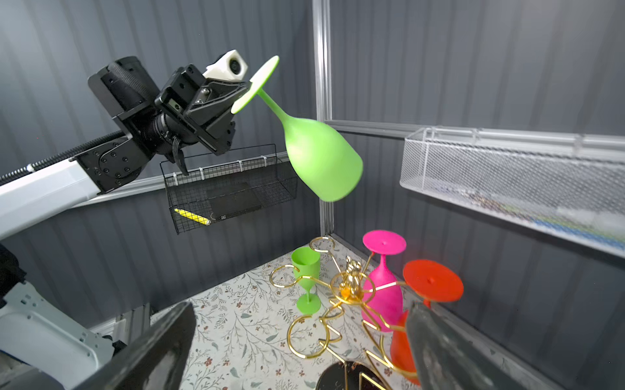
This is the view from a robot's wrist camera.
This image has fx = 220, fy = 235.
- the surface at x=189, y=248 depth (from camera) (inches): 29.4
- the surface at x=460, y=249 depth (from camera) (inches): 22.5
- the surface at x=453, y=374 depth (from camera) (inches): 2.8
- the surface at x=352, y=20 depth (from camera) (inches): 27.1
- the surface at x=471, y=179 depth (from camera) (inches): 16.4
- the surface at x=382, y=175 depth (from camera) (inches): 28.7
